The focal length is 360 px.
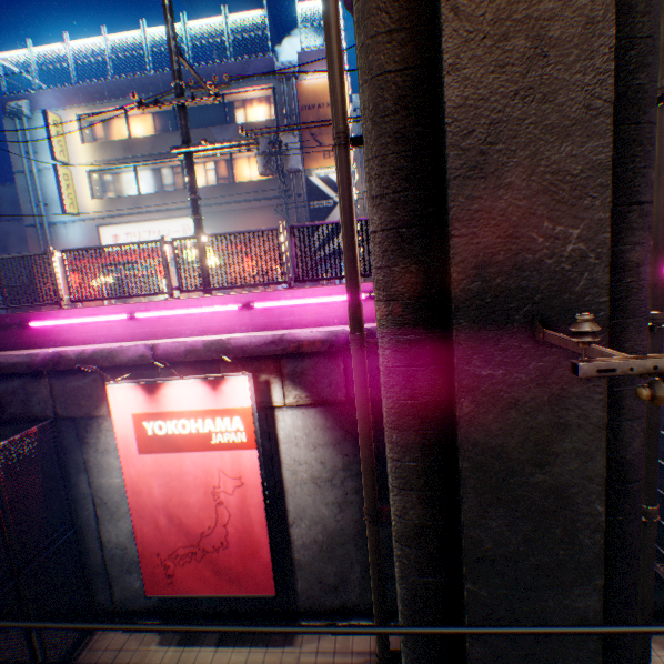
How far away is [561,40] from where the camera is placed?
10.5ft

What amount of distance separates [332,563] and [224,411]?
401 cm

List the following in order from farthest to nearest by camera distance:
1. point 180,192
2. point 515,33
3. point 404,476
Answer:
point 180,192 > point 404,476 > point 515,33

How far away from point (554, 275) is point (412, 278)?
1.41 meters

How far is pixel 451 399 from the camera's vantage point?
13.5 ft

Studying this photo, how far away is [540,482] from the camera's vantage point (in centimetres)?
386

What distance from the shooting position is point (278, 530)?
736 centimetres

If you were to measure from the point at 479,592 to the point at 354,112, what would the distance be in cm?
2403

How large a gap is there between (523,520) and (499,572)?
71 cm

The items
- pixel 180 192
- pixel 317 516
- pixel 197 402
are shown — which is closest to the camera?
pixel 197 402

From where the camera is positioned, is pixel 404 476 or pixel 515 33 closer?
pixel 515 33

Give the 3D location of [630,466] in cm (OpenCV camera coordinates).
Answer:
(352, 159, 414)

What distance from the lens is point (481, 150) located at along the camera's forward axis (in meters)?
3.40

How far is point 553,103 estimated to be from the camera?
328 centimetres

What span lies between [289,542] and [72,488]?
15.7ft

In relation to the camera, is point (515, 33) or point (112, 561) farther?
point (112, 561)

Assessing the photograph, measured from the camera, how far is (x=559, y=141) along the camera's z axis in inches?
131

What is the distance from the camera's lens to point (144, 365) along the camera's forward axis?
7.04 meters

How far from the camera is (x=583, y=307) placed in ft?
11.6

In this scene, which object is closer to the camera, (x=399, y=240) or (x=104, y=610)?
(x=399, y=240)

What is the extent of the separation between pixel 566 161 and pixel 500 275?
1.21m

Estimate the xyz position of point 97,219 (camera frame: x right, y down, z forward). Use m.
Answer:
(-13.54, -6.50, 20.72)

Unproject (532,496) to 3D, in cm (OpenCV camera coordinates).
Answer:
(222, 182, 390)
